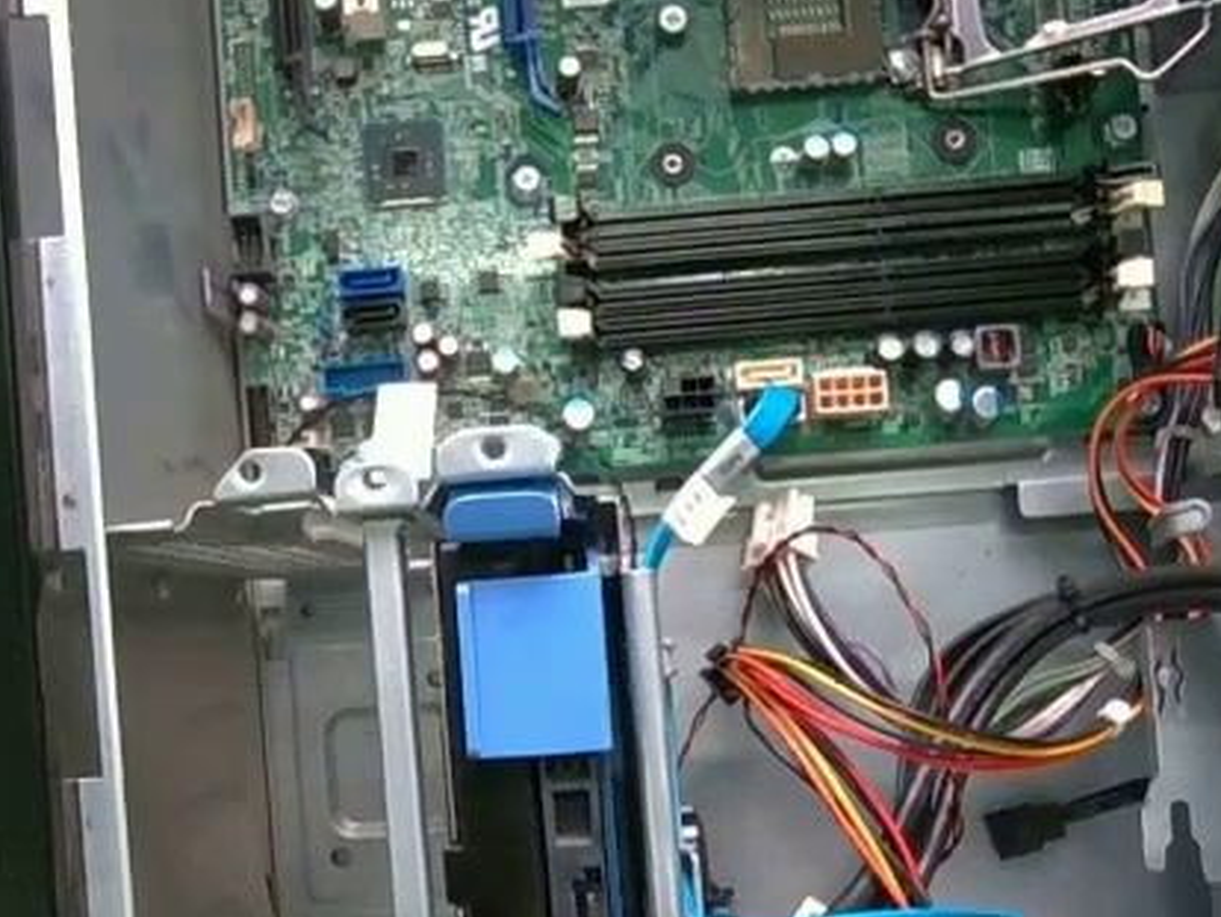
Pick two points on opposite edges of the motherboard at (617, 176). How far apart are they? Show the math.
Real span ≈ 23.7 cm
Opposite edges: (228, 176), (1131, 176)
Apparent span = 1131 - 228 = 903 px
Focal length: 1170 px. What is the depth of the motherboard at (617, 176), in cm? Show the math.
Depth = focal length · real span / apparent span = 1170 · 23.7 / 903 = 30.7 cm
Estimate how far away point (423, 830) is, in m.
0.177
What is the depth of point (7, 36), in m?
0.162
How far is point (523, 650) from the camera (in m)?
0.172
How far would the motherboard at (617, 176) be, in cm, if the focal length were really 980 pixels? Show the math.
Depth = focal length · real span / apparent span = 980 · 23.7 / 903 = 25.7 cm
